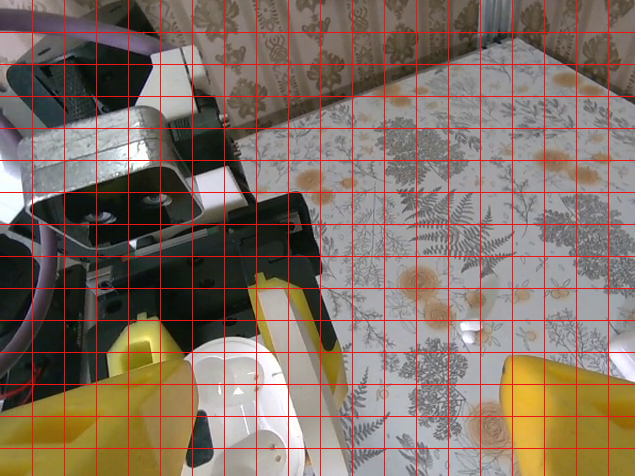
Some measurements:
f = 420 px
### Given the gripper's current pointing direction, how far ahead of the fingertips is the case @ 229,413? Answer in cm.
2.2

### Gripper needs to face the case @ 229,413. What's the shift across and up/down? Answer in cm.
left by 3.7 / down by 3.7

